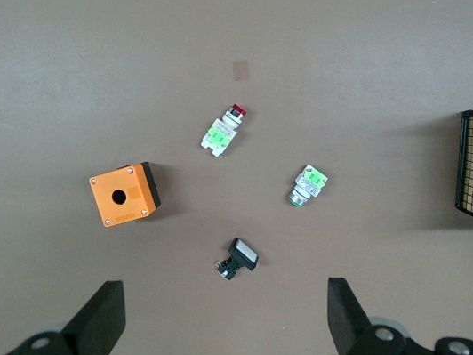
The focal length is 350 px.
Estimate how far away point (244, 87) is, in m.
0.54
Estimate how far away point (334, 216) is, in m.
0.56
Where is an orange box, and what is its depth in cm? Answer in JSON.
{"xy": [125, 192], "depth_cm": 48.9}
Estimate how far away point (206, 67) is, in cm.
53.7
